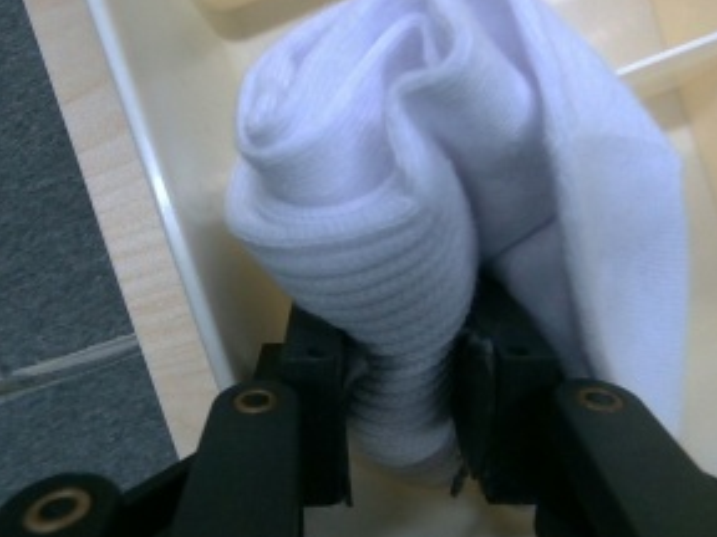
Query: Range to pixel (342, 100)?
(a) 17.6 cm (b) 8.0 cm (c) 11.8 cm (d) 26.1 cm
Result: (b) 8.0 cm
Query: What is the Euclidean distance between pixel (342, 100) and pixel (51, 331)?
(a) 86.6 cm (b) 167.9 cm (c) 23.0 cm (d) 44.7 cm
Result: (a) 86.6 cm
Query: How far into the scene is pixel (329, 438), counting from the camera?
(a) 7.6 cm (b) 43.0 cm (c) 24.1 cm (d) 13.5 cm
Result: (a) 7.6 cm
